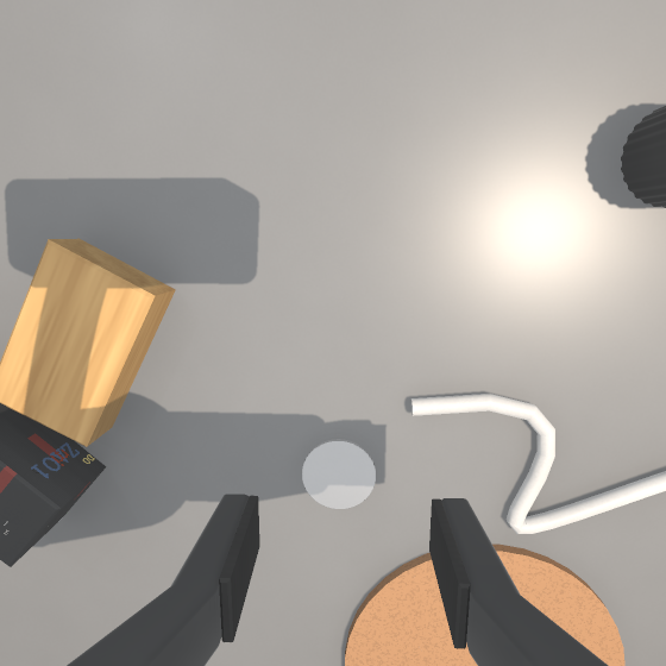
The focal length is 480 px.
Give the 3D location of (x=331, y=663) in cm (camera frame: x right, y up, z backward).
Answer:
(-0.1, -12.7, -18.6)

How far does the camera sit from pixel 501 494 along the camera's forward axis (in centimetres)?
16.8

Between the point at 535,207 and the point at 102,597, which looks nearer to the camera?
the point at 535,207

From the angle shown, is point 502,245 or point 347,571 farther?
point 347,571

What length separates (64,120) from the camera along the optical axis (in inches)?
5.93

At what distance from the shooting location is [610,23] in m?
0.137

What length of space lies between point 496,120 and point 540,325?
0.065 metres

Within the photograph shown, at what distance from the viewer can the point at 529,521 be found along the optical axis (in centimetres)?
16.4

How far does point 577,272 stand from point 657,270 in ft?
0.079

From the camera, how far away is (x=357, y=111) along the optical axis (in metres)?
0.145

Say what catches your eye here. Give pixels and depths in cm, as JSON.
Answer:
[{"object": "coin", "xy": [339, 473], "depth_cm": 16.7}, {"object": "block", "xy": [80, 339], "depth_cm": 14.5}]

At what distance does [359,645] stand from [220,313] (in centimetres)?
13.3

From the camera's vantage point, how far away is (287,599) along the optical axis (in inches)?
7.13

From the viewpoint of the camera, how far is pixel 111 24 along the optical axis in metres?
0.144

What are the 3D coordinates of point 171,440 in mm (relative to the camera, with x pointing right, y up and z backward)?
(-57, -38, -171)

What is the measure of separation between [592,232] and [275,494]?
0.137 metres

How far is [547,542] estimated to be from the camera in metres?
0.170
